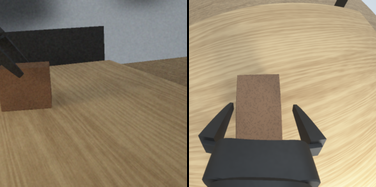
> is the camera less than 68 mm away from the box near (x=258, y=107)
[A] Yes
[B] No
[B]
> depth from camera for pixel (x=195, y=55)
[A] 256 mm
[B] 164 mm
[A]
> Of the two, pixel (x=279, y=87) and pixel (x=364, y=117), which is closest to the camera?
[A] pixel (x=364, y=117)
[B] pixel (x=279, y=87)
[B]
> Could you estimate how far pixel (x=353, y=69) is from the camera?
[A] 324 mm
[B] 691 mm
[A]
